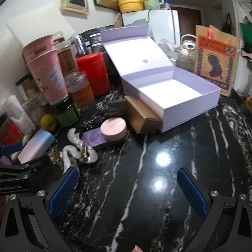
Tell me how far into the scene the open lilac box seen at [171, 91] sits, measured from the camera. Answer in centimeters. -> 36.4 centimeters
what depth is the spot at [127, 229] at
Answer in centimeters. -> 12.3 centimeters
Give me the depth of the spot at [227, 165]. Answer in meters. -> 0.157 meters
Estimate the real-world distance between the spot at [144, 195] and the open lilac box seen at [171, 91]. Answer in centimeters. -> 32.4 centimeters
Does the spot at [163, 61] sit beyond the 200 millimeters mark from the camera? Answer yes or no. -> Yes
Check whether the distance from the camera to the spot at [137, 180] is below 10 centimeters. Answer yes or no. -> No
